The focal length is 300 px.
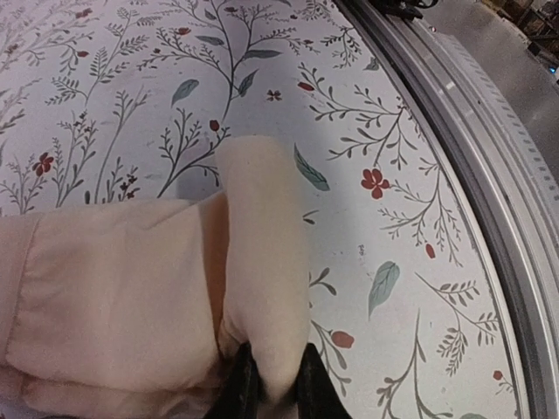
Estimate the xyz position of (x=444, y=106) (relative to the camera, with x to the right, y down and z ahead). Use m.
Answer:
(0.141, -0.084, 0.215)

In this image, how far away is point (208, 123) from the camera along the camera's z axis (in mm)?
157

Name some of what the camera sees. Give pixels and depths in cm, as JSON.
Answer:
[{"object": "rail", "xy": [480, 175], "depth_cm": 18.9}]

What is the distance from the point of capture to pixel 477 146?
0.198 m

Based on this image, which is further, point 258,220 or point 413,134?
point 413,134

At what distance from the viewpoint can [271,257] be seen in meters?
0.089

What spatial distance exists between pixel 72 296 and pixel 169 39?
7.42 inches

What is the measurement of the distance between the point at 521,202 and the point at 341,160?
0.527 ft

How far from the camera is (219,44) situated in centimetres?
19.4

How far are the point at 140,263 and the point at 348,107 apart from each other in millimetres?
155

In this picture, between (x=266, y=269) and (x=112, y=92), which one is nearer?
(x=266, y=269)

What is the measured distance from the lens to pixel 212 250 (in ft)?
0.342

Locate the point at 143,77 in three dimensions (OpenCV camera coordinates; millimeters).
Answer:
(-86, -82, 167)

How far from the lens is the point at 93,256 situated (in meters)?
0.090

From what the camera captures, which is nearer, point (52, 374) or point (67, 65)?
point (52, 374)

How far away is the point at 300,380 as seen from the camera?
0.242 ft

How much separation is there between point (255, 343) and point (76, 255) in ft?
0.226

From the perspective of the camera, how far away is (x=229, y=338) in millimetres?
92
